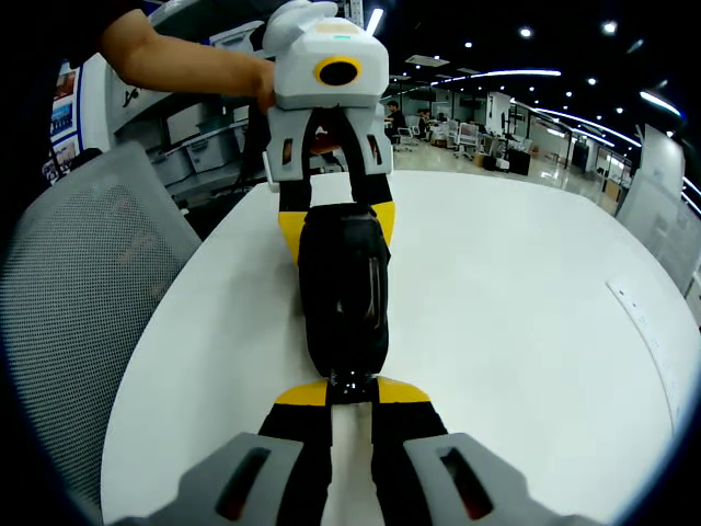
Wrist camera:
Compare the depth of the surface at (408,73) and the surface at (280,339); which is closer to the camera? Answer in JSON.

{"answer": "surface at (280,339)"}

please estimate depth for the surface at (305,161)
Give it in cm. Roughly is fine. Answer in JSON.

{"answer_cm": 15}

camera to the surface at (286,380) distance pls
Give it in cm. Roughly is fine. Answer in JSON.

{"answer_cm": 14}

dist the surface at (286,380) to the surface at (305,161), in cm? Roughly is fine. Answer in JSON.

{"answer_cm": 15}

